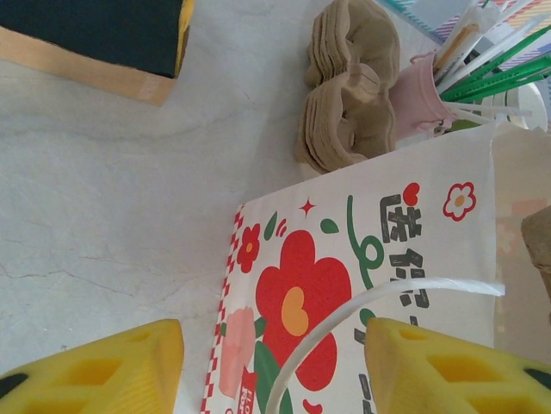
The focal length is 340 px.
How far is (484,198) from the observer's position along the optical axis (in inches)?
5.38

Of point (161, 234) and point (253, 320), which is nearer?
point (253, 320)

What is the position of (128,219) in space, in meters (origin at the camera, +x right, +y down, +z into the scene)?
(-0.129, 0.010, 0.307)

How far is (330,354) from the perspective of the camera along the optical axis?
19.7 centimetres

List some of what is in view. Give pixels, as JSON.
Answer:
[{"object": "handle", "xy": [339, 314]}]

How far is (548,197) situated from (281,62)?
35.5 centimetres

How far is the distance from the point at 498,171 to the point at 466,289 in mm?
57

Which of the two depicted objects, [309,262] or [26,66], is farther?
[26,66]

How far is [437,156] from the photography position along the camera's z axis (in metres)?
0.16

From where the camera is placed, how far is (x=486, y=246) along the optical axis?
0.435ft

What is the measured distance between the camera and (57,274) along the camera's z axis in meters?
0.27

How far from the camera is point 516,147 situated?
140mm

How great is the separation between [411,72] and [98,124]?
37.0cm

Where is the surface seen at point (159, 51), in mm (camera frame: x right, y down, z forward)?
(-96, -135, 290)

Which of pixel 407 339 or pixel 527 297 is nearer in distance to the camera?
pixel 407 339

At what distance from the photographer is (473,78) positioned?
0.44m

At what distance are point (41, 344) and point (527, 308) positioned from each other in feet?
1.03

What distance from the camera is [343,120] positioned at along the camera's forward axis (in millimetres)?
402
